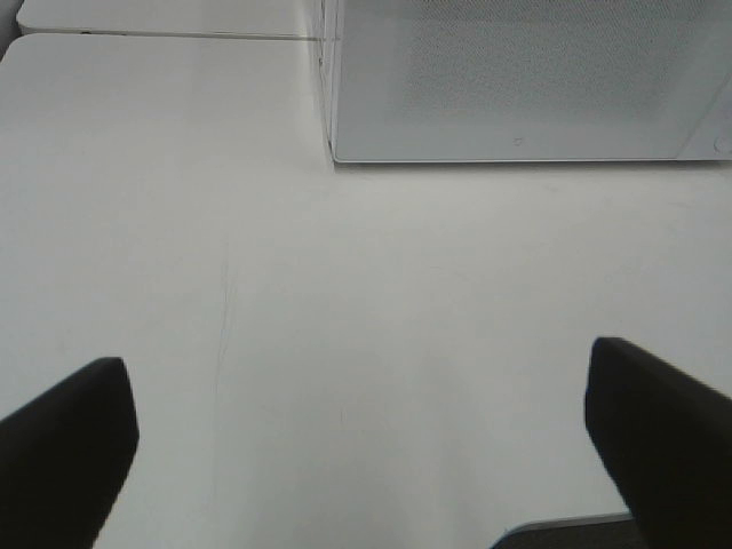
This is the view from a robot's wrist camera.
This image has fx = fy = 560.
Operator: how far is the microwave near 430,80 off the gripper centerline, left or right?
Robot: 61 millimeters right.
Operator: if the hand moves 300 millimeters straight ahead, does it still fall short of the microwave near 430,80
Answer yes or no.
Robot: yes
